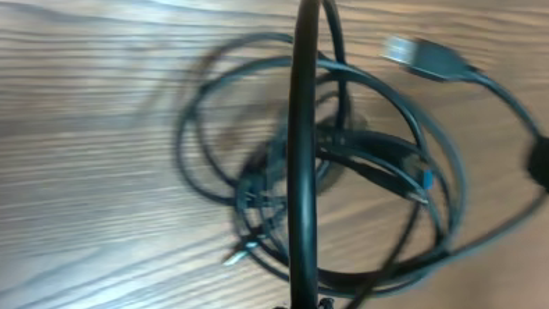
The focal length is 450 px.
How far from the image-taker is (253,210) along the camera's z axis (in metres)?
0.356

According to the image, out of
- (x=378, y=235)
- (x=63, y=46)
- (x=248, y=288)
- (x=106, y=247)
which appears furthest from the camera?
(x=378, y=235)

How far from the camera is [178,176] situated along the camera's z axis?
0.331m

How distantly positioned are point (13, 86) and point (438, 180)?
0.344m

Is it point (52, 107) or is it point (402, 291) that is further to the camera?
point (402, 291)

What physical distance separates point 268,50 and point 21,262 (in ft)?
0.722

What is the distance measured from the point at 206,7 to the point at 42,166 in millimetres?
148

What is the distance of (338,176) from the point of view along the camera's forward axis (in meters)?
0.377

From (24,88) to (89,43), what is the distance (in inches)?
1.85

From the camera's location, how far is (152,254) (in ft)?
1.101

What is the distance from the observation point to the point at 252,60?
33.2 cm

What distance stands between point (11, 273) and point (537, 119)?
1.575ft

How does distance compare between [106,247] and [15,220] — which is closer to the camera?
[15,220]

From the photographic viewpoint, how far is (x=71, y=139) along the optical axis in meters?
0.302

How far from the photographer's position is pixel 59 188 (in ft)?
1.001

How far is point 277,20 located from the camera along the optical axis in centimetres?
33.2

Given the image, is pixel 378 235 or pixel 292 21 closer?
pixel 292 21

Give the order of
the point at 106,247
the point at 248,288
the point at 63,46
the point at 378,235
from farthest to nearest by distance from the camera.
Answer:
the point at 378,235 > the point at 248,288 > the point at 106,247 > the point at 63,46

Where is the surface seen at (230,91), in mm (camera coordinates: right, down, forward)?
(-31, -45, 331)

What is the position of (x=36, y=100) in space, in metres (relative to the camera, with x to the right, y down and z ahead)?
(-0.145, -0.033, 0.291)

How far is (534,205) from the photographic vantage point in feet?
1.551

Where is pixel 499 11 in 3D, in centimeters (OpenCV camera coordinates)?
(20.7, -13.1, 40.2)

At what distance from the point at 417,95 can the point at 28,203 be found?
307 mm
